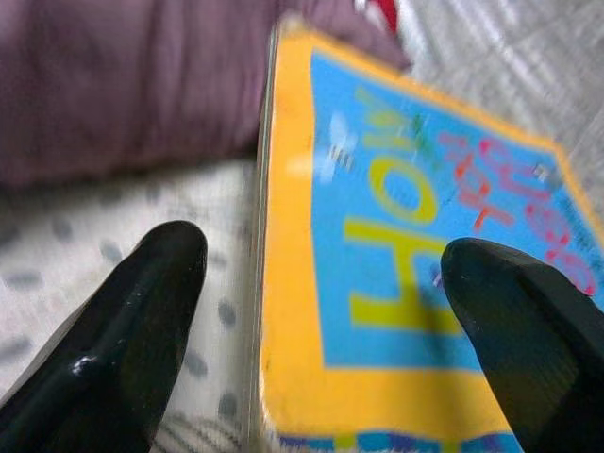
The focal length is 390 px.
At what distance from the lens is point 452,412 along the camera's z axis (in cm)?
9.6

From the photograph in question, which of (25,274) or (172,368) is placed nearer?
(172,368)

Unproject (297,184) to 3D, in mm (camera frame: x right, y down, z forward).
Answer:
(-2, -13, 122)

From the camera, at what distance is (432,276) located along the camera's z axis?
12.5 centimetres

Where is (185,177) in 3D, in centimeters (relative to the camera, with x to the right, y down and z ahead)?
(-4.4, -1.7, 14.4)

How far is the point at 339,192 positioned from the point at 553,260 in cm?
10.9

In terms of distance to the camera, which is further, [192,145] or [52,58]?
[192,145]

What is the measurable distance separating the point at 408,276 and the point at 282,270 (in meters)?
0.04

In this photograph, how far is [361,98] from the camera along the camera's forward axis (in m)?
0.17

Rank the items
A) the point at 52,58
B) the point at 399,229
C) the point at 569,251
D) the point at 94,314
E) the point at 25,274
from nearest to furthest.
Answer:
the point at 94,314 → the point at 52,58 → the point at 25,274 → the point at 399,229 → the point at 569,251

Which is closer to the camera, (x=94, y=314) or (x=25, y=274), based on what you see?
(x=94, y=314)

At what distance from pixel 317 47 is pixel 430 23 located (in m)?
0.20

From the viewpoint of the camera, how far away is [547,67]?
0.35m

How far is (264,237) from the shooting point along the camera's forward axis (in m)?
0.11

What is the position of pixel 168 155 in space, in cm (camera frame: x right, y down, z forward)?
(-4.6, -2.4, 13.2)

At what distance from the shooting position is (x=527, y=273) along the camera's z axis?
7.2 centimetres

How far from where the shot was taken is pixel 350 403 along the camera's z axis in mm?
88

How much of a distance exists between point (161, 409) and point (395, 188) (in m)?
0.11

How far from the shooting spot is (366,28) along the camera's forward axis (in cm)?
20.3

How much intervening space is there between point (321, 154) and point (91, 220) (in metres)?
0.08

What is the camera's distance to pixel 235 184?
150 mm

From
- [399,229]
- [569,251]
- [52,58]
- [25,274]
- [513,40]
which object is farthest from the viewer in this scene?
[513,40]

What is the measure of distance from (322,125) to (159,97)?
59 mm
